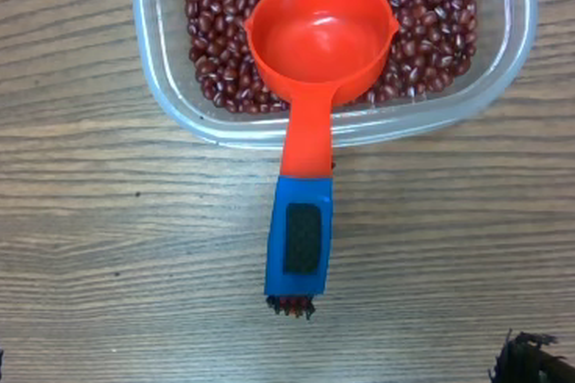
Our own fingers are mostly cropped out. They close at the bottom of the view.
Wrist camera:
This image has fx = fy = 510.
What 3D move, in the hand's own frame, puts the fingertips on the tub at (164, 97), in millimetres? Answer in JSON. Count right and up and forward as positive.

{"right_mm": -37, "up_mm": 13, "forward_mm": 139}

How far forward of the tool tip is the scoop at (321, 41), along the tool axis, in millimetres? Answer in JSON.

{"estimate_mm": 178}

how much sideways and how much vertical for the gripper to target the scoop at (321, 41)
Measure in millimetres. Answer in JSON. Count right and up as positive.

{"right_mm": 33, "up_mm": 30}

